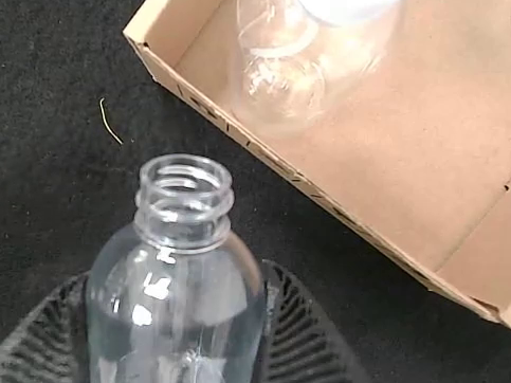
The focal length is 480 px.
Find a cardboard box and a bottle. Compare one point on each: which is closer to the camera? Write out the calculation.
Cardboard box: at (421, 163), depth ≈ 19.8 cm
Bottle: at (177, 290), depth ≈ 10.8 cm
Comparison: 10.8 < 19.8
Answer: bottle
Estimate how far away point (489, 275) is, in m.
0.171
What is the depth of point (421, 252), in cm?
19.9
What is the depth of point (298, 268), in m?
0.203
